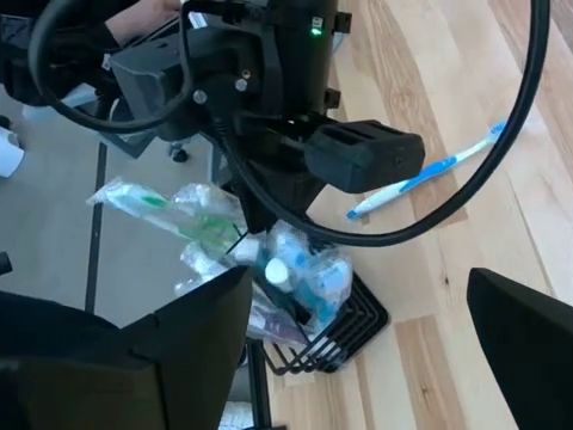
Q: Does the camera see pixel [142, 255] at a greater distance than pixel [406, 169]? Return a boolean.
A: True
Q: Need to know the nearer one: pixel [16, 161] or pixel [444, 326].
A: Pixel [444, 326].
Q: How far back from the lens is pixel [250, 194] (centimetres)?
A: 23.8 cm.
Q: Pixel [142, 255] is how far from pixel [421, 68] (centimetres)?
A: 163.7 cm.
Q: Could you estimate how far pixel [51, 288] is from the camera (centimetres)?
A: 207.7 cm.
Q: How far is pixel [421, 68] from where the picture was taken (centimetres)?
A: 40.6 cm.
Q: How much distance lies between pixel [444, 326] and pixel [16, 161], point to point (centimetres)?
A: 309.2 cm.
